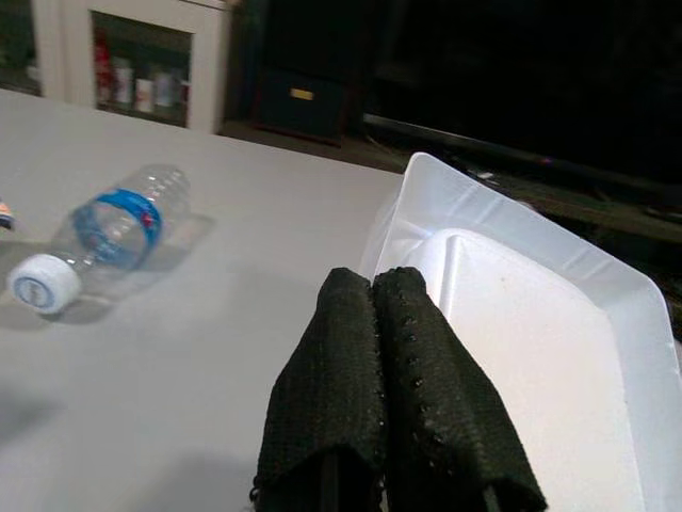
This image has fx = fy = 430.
In camera coordinates, the surface at 358,300 has a depth of 0.075 m.
Along the camera's viewing axis, the surface at 548,440 is 0.136 m out.
Looking through the camera, the surface at 567,289 is about 0.187 m away.
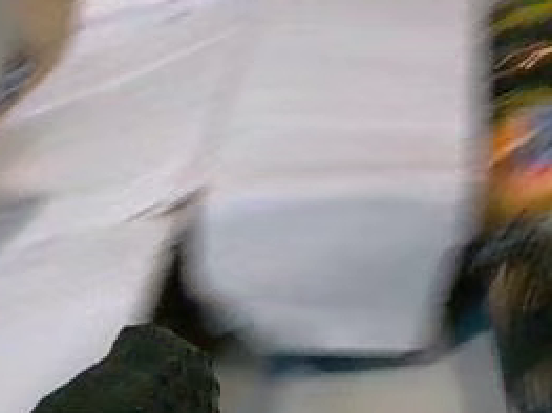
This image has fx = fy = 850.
In camera coordinates, the surface at 269,309 has a depth of 0.151 m.
Along the camera's viewing axis, the surface at 288,231 is 0.149 m out.
Looking through the camera, the surface at 19,103 is about 0.225 m away.
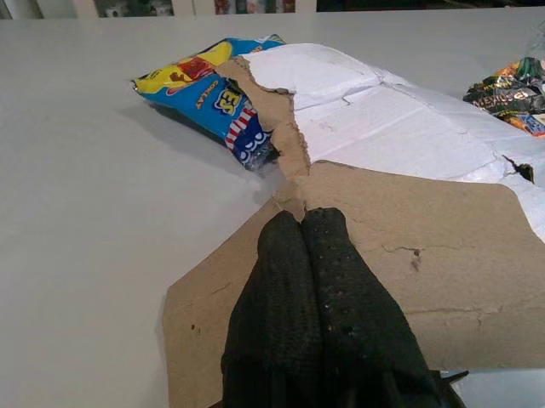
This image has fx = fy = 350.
In camera coordinates, the surface at 243,165 has a depth of 0.218 m.
Along the camera's viewing axis, the surface at 404,284 is 0.105 m out.
Looking through the camera, the surface at 117,395 is about 0.116 m away.
